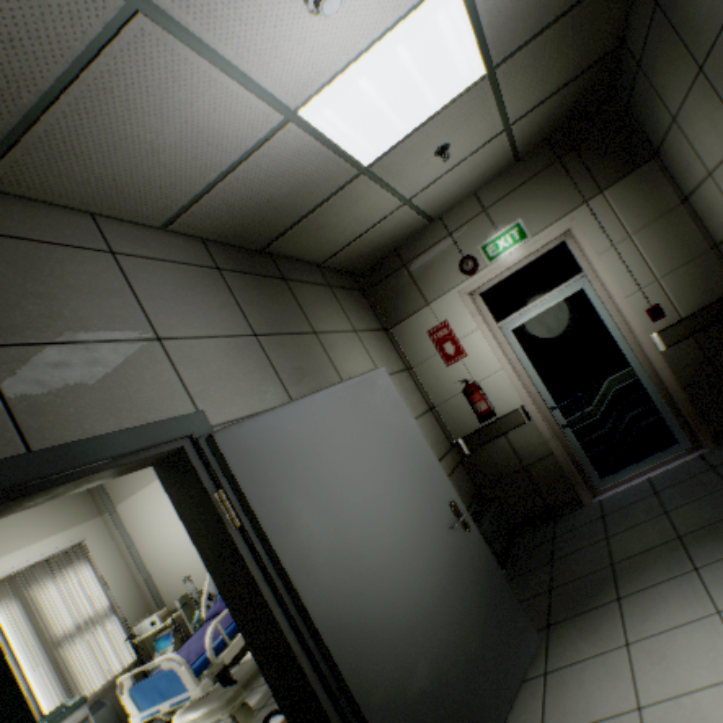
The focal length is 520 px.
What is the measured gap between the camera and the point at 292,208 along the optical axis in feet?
11.9

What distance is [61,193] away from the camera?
95.0 inches

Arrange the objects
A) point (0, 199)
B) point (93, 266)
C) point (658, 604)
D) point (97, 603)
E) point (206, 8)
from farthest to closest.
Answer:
1. point (97, 603)
2. point (658, 604)
3. point (93, 266)
4. point (0, 199)
5. point (206, 8)

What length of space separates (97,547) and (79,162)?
21.0 ft

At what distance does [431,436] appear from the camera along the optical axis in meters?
5.02

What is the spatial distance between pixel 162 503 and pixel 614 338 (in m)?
5.94

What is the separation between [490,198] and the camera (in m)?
5.25

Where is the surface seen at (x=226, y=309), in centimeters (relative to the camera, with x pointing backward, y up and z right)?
(-320, 31, -80)

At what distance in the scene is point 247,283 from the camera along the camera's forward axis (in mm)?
3599

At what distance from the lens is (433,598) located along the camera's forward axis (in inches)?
108

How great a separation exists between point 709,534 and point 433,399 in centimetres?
288

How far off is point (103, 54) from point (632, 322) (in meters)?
4.58

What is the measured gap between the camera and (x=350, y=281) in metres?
5.47

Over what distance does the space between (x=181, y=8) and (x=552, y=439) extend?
462 cm

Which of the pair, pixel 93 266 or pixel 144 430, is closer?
pixel 144 430

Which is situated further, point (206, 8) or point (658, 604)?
point (658, 604)

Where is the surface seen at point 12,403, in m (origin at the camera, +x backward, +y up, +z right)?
(-1.81, -0.14, -1.14)

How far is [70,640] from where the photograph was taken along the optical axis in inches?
248

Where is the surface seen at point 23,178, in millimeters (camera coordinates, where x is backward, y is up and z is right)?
(-2231, 734, -1352)

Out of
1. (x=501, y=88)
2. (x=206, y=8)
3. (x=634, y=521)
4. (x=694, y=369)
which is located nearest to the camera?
(x=206, y=8)

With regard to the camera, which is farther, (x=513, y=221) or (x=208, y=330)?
(x=513, y=221)

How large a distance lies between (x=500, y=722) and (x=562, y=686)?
0.39 meters

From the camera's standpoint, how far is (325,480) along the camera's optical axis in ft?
8.69
